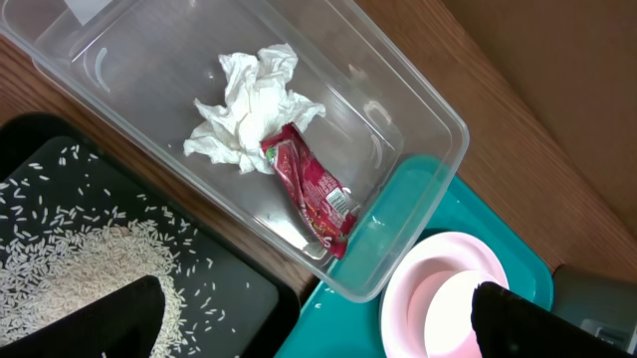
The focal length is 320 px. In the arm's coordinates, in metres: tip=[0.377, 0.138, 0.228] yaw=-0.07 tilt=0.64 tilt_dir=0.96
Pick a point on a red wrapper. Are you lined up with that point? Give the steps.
Red wrapper: pixel (323, 204)
Spot straight below the gripper: (230, 232)
Error right in the picture ≈ 0.086 m
Error up in the picture ≈ 0.028 m
Picture right, in the arm's axes = (cos(yaw), sin(yaw)) = (cos(-0.07), sin(-0.07)) = (0.998, -0.070)
Picture up, in the arm's axes = (-sin(yaw), cos(yaw)) = (0.070, 0.998)
Move = error right * picture right + error up * picture up = 0.086 * (0.998, -0.070) + 0.028 * (0.070, 0.998) = (0.088, 0.022) m
Target = tip + move = (0.377, 0.138) + (0.088, 0.022) = (0.465, 0.160) m
Length of the move = sqrt(0.088^2 + 0.022^2) = 0.091 m
Lined up (within 0.02 m)? 0.091 >= 0.02, so no
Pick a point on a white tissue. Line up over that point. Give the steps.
White tissue: pixel (264, 107)
Spot straight below the gripper: (230, 232)
Error right in the picture ≈ 0.018 m
Error up in the picture ≈ 0.110 m
Picture right, in the arm's axes = (cos(yaw), sin(yaw)) = (cos(-0.07), sin(-0.07)) = (0.998, -0.070)
Picture up, in the arm's axes = (-sin(yaw), cos(yaw)) = (0.070, 0.998)
Move = error right * picture right + error up * picture up = 0.018 * (0.998, -0.070) + 0.110 * (0.070, 0.998) = (0.026, 0.109) m
Target = tip + move = (0.377, 0.138) + (0.026, 0.109) = (0.403, 0.247) m
Length of the move = sqrt(0.026^2 + 0.109^2) = 0.112 m
Lined up to begin with (within 0.02 m)? 0.112 >= 0.02, so no
